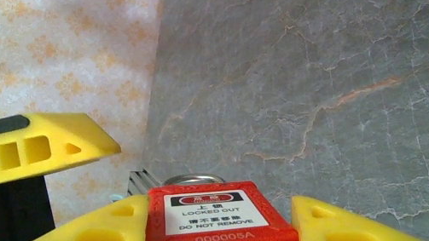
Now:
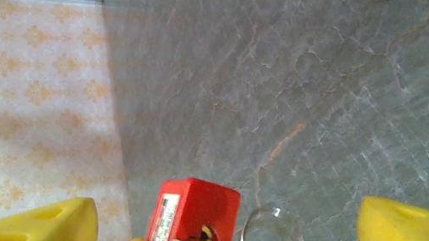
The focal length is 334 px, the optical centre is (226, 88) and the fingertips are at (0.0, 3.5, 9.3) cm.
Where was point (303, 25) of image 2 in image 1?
out of view
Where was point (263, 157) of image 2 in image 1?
[329, 100]
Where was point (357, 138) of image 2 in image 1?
out of view
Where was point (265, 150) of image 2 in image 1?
[335, 93]
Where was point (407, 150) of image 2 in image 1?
out of view
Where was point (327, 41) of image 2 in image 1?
out of view
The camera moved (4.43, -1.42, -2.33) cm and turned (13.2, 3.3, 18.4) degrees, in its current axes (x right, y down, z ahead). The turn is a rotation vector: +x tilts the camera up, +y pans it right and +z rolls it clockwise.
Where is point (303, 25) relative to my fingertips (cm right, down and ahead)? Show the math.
Match in image 1: out of view, so can't triangulate
Depth ≈ 24.3 cm
Right of the camera = (x − centre x) × depth / focal length = (303 − 226) × 24.3 / 334 = 5.6 cm
Down from the camera = (y − centre y) × depth / focal length = (25 − 88) × 24.3 / 334 = -4.6 cm
From the fingertips = (right, down, depth) − fingertips = (5.6, -4.6, 24.3) − (0.0, 3.5, 9.3) = (5.6, -8.1, 15.0) cm
Is that point where the fingertips would close? no
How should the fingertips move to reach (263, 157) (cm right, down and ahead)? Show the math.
Match in image 1: (329, 100)
Lens distortion: small
Without the rotation = (329, 100) rotated by (-13.2, -3.3, -18.4) degrees = (322, 146)
Disparity in x = 322 − 263 = 59 px
Pixels from centre = 322 − 226 = 96 px
Depth = (focal length × move right − pixels from centre × move ahead) / disparity = (334 × 4.43 − 96 × (-2.33)) / 59 = (1479.62 − (-223.68)) / 59 = 1703.3 / 59 = 28.9 cm
Right of the camera = (x − centre x) × depth / focal length = (263 − 226) × 28.9 / 334 = 3.2 cm
Down from the camera = (y − centre y) × depth / focal length = (157 − 88) × 28.9 / 334 = 6.0 cm
From the fingertips = (right, down, depth) − fingertips = (3.2, 6.0, 28.9) − (0.0, 3.5, 9.3) = (3.2, 2.5, 19.6) cm
Is that point where the fingertips would close? no
